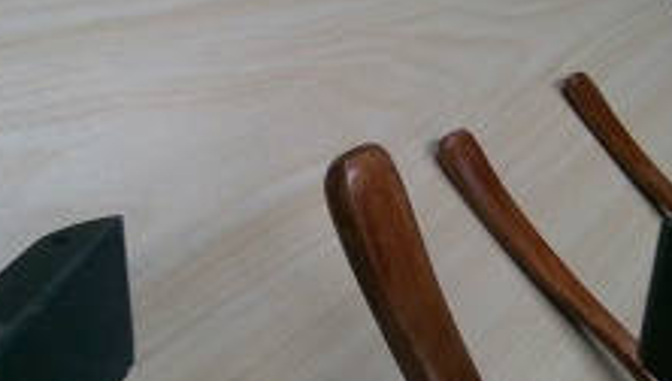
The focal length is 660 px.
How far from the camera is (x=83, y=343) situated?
0.080 metres

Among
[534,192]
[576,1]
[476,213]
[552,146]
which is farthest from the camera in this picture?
[576,1]

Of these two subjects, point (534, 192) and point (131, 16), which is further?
point (534, 192)

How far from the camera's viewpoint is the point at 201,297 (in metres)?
0.145

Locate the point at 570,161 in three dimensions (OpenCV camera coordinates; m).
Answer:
(0.091, -0.011, 0.256)

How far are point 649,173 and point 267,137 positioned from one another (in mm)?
171

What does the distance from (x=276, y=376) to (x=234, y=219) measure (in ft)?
0.131

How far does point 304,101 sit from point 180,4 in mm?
45

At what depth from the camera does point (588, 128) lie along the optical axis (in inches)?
10.95

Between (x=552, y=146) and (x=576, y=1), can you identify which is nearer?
(x=552, y=146)

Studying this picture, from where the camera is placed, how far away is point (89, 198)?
144 mm

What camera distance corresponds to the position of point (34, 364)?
0.222 feet

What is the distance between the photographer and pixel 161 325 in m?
0.137

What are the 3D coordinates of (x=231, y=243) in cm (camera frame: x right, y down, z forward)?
(-2.5, 1.3, 15.7)

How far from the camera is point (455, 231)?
7.87 inches

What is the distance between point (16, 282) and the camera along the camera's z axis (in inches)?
2.89

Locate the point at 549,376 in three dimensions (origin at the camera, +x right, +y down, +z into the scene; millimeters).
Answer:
(61, 53, 187)

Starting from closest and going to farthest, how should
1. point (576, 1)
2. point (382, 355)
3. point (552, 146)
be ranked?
point (382, 355) → point (552, 146) → point (576, 1)

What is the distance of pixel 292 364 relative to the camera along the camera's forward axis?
14.7cm

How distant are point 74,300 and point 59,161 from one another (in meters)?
0.077

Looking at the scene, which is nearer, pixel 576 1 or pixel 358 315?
pixel 358 315

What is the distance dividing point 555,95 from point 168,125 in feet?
0.579
